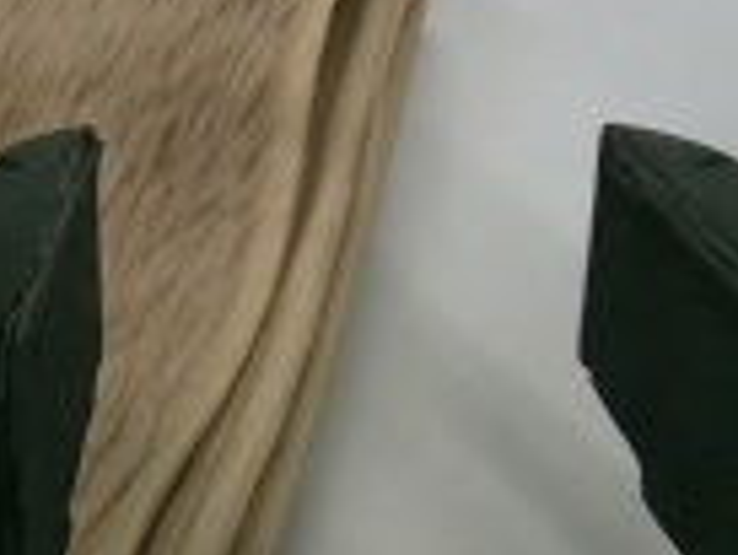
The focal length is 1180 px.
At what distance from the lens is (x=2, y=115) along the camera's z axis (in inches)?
6.67

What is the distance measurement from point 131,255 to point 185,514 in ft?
0.118

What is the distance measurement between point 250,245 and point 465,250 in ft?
0.097

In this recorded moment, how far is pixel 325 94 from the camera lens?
16.4 centimetres

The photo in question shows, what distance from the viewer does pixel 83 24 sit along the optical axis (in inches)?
6.86

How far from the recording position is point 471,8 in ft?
0.586

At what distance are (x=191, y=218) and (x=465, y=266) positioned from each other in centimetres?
3.7

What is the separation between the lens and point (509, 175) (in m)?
0.165

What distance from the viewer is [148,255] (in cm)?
15.5

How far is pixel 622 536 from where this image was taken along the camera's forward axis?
0.467 ft

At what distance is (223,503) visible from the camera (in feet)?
0.458

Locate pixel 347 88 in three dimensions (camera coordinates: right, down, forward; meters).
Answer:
(-0.003, -0.027, 0.164)

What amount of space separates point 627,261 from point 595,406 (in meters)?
0.057

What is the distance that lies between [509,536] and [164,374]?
0.045 meters

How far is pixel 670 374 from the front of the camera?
0.297ft

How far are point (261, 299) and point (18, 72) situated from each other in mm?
57

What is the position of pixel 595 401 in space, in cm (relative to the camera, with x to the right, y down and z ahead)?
(2.7, 1.5, 15.0)

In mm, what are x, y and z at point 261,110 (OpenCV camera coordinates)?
(-15, -23, 161)
